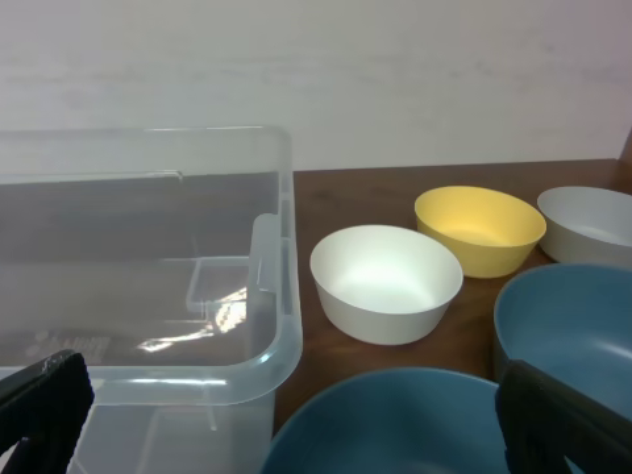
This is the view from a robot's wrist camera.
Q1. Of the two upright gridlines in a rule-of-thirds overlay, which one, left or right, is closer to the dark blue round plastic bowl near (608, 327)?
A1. right

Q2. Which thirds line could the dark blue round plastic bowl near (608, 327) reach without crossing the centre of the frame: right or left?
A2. right

